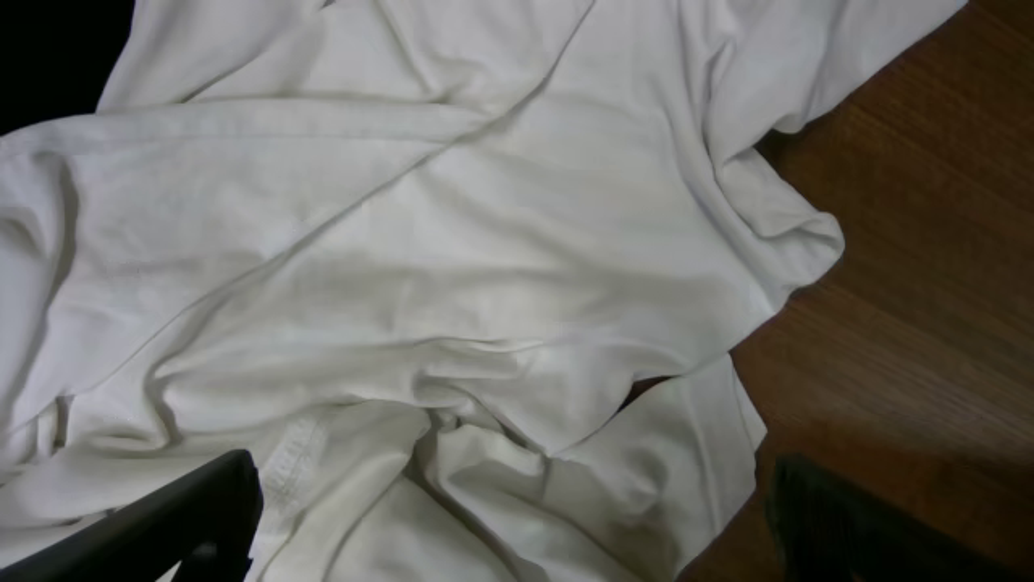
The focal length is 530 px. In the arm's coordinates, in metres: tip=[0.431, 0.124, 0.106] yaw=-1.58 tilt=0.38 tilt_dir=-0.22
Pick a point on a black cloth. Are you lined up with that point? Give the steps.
Black cloth: pixel (47, 47)
Where the gripper would land: (492, 356)
Gap right in the picture: about -0.147 m
Gap up in the picture: about 0.105 m
Picture right, in the arm's axes = (cos(yaw), sin(yaw)) = (cos(-1.58), sin(-1.58)) = (-0.009, -1.000)
Picture up, in the arm's axes = (-sin(yaw), cos(yaw)) = (1.000, -0.009)
Move = gap right * picture right + gap up * picture up = -0.147 * (-0.009, -1.000) + 0.105 * (1.000, -0.009) = (0.106, 0.146) m
Goal = tip + move = (0.431, 0.124) + (0.106, 0.146) = (0.537, 0.270) m
Length of the move = sqrt(0.106^2 + 0.146^2) = 0.180 m
Lined up (within 0.02 m)? 0.180 >= 0.02, so no
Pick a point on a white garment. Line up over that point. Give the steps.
White garment: pixel (453, 277)
Where the gripper would land: (492, 356)
Gap right in the picture: about -0.015 m
Gap up in the picture: about 0.030 m
Picture right, in the arm's axes = (cos(yaw), sin(yaw)) = (cos(-1.58), sin(-1.58)) = (-0.009, -1.000)
Picture up, in the arm's axes = (-sin(yaw), cos(yaw)) = (1.000, -0.009)
Move = gap right * picture right + gap up * picture up = -0.015 * (-0.009, -1.000) + 0.030 * (1.000, -0.009) = (0.030, 0.015) m
Goal = tip + move = (0.431, 0.124) + (0.030, 0.015) = (0.461, 0.139) m
Length of the move = sqrt(0.030^2 + 0.015^2) = 0.034 m
Already lined up (within 0.02 m)? 0.034 >= 0.02, so no
